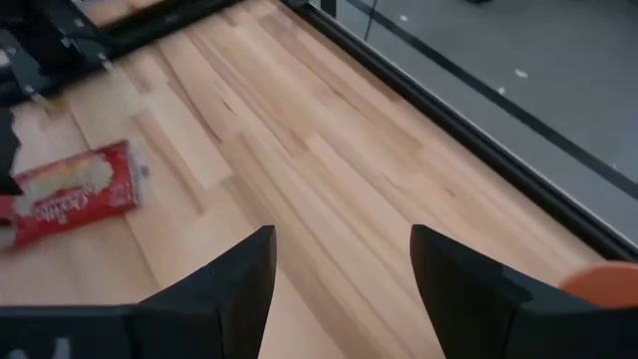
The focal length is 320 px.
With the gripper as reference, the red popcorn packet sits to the left.
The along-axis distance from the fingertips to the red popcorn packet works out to 10.6 inches.
